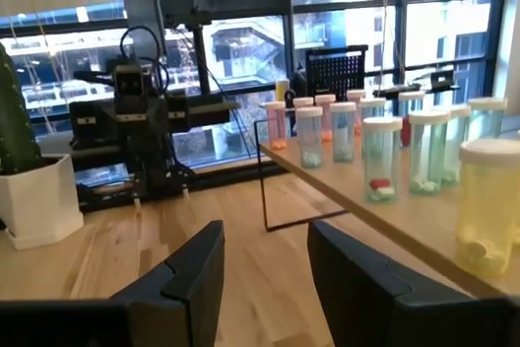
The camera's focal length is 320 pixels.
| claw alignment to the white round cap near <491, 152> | right 4 in, then up 1 in |
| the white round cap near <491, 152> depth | 5 in |
